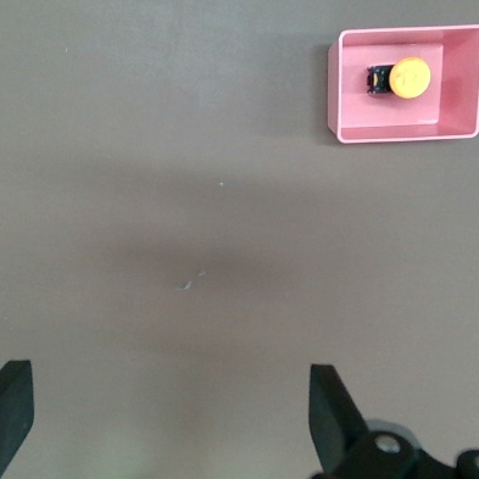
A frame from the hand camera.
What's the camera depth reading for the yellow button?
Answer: 450mm
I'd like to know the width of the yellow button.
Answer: 41mm
